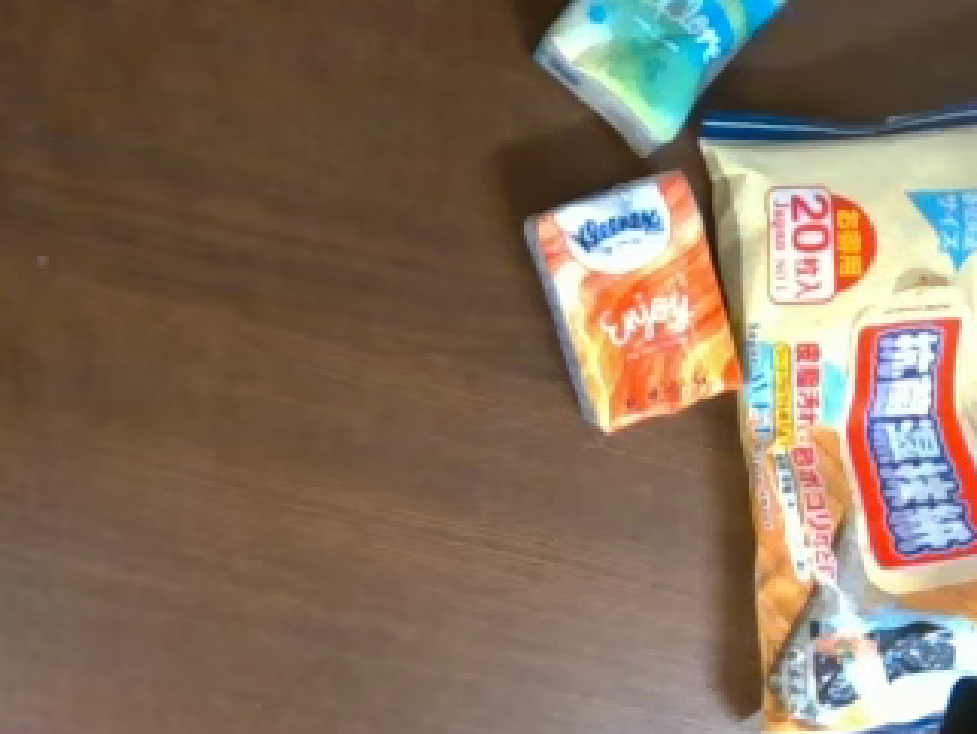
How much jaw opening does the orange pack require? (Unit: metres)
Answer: 0.052m.
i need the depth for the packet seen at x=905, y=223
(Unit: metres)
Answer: 0.319m.
